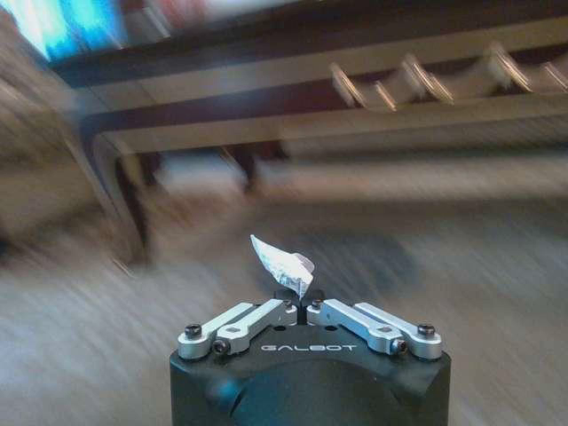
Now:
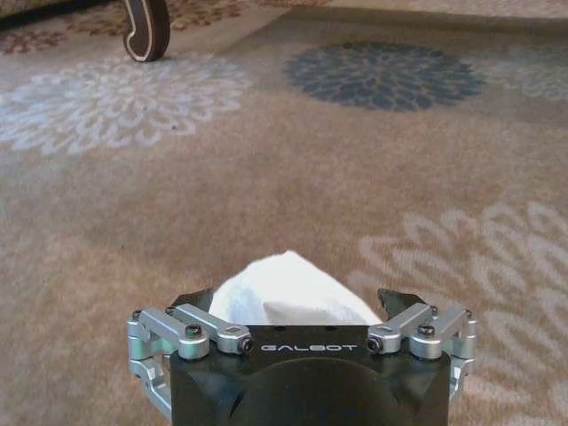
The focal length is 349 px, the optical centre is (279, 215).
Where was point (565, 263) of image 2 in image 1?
out of view
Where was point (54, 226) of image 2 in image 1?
out of view
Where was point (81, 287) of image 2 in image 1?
out of view
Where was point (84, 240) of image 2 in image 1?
out of view
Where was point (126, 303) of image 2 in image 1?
out of view
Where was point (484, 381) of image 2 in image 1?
out of view
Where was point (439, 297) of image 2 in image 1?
out of view
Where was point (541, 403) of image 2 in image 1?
out of view
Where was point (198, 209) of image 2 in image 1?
out of view
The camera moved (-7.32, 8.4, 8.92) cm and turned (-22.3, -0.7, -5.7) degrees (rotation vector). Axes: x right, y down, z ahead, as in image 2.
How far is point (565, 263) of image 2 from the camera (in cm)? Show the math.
Match in image 1: out of view, so can't triangulate
Depth by eye ≈ 30.2 cm
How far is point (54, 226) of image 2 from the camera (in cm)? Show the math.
Match in image 1: out of view, so can't triangulate
Depth by eye ≈ 36.2 cm
